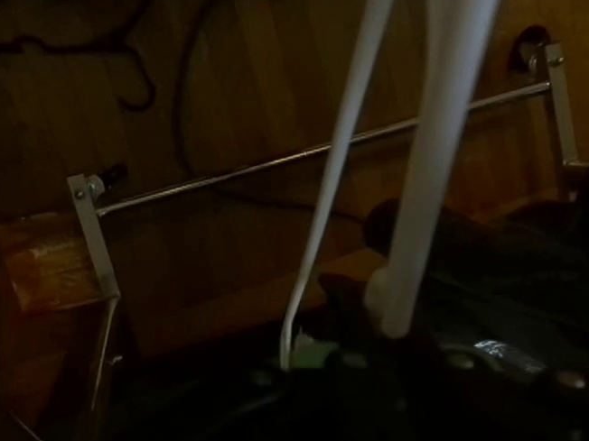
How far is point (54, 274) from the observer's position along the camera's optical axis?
0.96 m

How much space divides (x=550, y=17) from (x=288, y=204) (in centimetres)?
51.0

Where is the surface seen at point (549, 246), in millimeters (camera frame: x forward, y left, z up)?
(417, -155, -17)

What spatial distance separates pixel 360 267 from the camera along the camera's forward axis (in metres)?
1.08

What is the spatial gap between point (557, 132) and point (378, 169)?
10.28 inches

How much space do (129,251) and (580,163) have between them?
67.1cm

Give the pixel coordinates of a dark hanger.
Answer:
(70, 47)

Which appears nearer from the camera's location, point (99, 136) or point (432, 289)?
point (432, 289)

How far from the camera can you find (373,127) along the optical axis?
1.06 metres

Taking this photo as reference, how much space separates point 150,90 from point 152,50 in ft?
0.19

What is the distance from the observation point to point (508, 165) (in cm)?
111.7

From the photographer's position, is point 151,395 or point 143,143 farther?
point 143,143

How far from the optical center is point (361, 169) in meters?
1.06

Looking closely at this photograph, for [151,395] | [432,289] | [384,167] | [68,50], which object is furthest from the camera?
[384,167]

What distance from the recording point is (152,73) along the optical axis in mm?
975

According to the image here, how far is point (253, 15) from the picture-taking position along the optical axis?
996mm

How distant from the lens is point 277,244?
1.04m

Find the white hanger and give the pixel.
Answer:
(440, 142)

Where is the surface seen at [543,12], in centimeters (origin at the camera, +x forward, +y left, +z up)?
(109.8, -38.9, 32.7)

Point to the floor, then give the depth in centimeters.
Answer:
(287, 70), 101.8 centimeters
